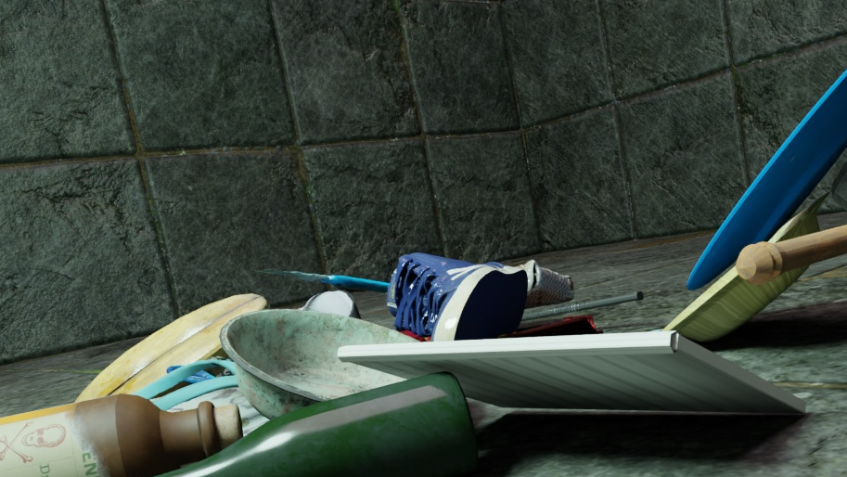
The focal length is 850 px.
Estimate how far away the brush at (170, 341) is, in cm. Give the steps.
Opposite edges: (76, 398), (267, 301)
Actual size across the line of sight ≈ 19.6 cm
Apparent size = √((267 - 76)² + (398 - 301)²) = 214 px
Depth = focal length × actual size / apparent size = 850 × 19.6 / 214 = 77.9 cm
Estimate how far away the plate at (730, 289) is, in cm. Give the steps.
Opposite edges: (665, 327), (825, 197)
Actual size across the line of sight ≈ 17.0 cm
Apparent size = √((825 - 665)² + (327 - 197)²) = 206 px
Depth = focal length × actual size / apparent size = 850 × 17.0 / 206 = 70.1 cm
